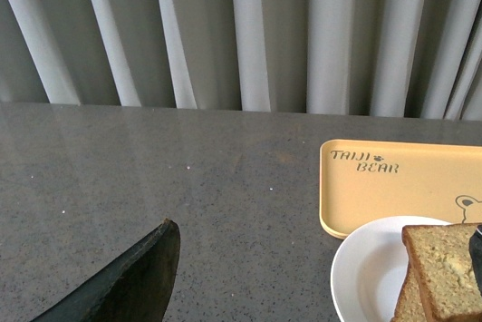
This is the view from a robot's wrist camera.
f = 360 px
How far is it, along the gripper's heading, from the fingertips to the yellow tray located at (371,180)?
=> Estimated 365 mm.
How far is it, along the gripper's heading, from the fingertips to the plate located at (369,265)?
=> Estimated 195 mm.
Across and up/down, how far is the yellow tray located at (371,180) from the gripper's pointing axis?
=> It's 112 mm right and 225 mm down in the gripper's frame.
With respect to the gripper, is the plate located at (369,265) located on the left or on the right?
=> That's right.
